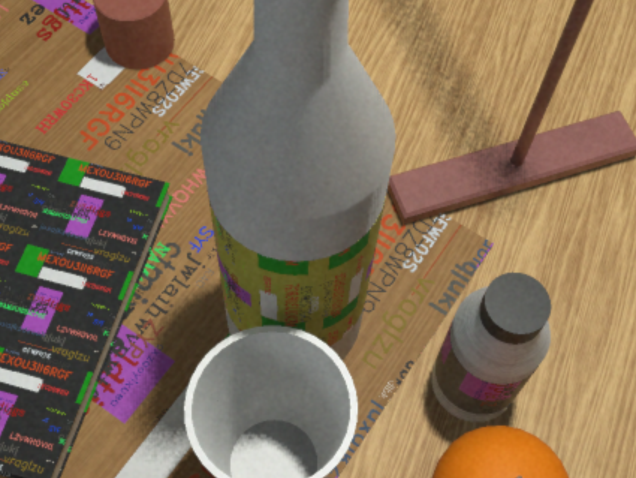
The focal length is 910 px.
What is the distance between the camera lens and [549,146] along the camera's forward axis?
0.56 meters

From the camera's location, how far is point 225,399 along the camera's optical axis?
1.436 feet

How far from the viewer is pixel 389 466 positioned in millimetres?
486

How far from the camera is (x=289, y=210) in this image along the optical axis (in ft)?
1.10

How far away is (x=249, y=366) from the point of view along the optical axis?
429 mm

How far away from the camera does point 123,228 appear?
52.4 cm

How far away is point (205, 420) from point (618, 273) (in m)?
0.27

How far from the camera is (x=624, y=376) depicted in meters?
0.51

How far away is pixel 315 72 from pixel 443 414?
262 mm

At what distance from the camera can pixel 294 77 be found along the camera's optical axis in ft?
0.98

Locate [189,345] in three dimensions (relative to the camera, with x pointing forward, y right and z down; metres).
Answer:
(0.511, -0.072, 0.059)

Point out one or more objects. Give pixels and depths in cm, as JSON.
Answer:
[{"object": "bottle", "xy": [298, 126], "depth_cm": 31.2}, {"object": "cup", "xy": [271, 415], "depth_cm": 48.4}, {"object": "book", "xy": [5, 312], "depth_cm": 49.9}]

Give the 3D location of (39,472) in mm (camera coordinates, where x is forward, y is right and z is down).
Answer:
(461, -139, 117)

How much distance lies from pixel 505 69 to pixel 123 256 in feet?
0.92
